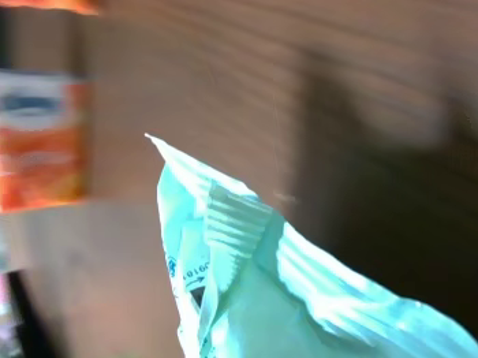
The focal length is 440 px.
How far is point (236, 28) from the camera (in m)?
0.12
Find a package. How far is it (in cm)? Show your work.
Position in the image: (22, 107)
Opposite edges: (22, 73), (22, 209)
Size in pixels = 209 - 73 = 136 px
Physical size ~ 7.3 cm
Depth = focal length * physical size / size in pixels = 440 * 7.3 / 136 = 23.6 cm
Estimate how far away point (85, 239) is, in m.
0.28
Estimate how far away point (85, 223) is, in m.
0.28
